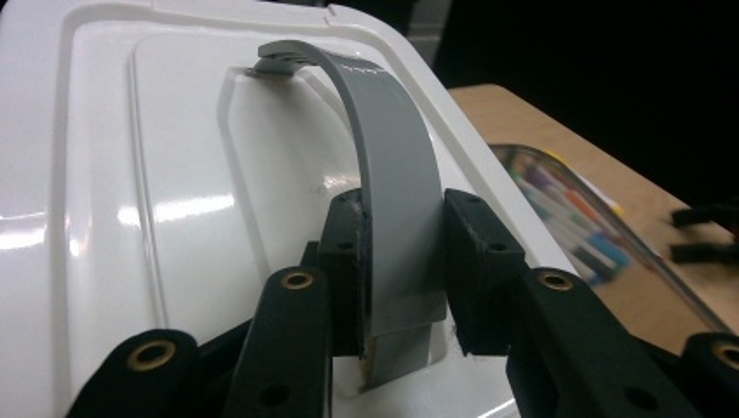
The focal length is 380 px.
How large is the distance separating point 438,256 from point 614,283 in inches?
14.87

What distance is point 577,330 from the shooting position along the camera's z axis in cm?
6.0

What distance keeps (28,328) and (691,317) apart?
502 mm

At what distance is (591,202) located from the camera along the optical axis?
47.8 centimetres

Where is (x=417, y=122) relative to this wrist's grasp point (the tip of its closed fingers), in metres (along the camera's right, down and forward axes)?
(0.005, -0.034, 0.004)

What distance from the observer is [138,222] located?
144 millimetres

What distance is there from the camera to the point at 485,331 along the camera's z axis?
0.081 m

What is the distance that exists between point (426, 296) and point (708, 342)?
5.4cm

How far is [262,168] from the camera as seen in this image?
0.616ft

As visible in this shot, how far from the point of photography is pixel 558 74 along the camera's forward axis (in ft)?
2.969

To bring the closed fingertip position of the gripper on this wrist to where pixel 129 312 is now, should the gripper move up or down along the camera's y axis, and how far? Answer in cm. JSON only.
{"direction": "down", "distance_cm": 2.3}

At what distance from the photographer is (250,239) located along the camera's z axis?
161mm

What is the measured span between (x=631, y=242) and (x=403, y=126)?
446 millimetres

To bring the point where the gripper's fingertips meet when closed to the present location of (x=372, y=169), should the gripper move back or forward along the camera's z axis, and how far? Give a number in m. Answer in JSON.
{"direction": "back", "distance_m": 0.019}

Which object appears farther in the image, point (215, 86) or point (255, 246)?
point (215, 86)

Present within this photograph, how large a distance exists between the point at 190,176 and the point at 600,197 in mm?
495

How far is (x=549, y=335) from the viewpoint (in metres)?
0.061

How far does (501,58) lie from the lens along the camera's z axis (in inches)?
41.57

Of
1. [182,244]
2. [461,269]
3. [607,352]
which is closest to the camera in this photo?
[607,352]

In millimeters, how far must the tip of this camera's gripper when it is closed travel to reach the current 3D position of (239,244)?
77

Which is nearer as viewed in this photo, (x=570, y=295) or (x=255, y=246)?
(x=570, y=295)

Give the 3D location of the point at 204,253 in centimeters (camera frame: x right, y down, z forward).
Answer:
(-6.3, 1.7, 14.4)

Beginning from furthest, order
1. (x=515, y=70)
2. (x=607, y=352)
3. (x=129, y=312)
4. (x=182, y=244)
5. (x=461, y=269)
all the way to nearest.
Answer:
(x=515, y=70)
(x=182, y=244)
(x=129, y=312)
(x=461, y=269)
(x=607, y=352)

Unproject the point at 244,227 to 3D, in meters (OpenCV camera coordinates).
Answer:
(-0.054, 0.008, 0.163)

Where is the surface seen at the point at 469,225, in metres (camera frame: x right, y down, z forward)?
(0.023, 0.004, 0.086)

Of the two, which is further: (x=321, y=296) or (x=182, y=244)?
(x=182, y=244)

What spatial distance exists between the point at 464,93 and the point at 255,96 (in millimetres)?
538
